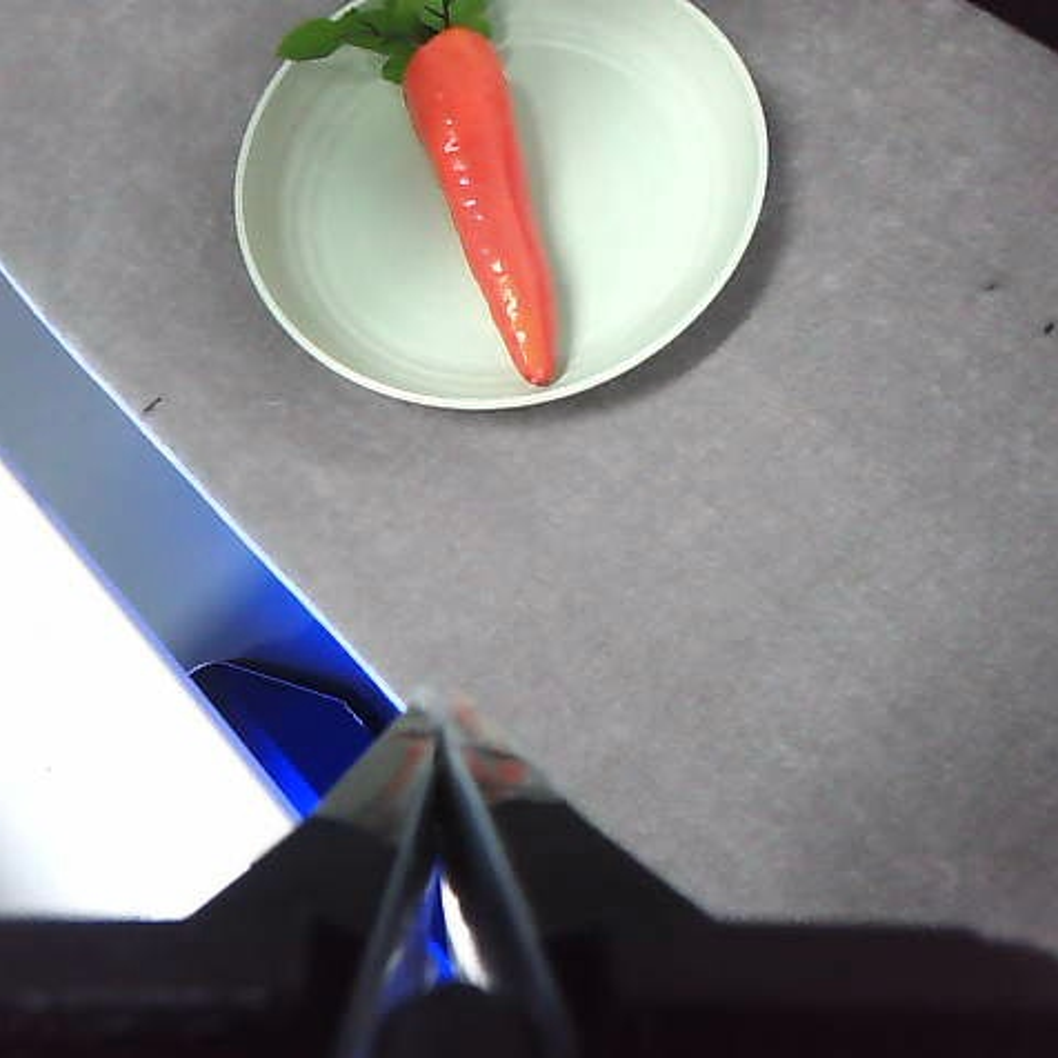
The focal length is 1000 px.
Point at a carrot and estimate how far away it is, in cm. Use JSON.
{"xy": [436, 50], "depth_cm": 38.4}
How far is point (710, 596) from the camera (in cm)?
34.2
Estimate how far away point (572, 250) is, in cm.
38.7
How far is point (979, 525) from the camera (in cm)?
33.5
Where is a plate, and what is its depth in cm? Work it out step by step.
Pixel: (634, 98)
Opposite edges: (254, 282), (762, 128)
Span in the image = sqrt((762 - 254)**2 + (282 - 128)**2) = 531 px
Physical span ~ 19.4 cm
Distance from the camera = focal length * physical span / span in the image = 1000 * 19.4 / 531 = 36.5 cm
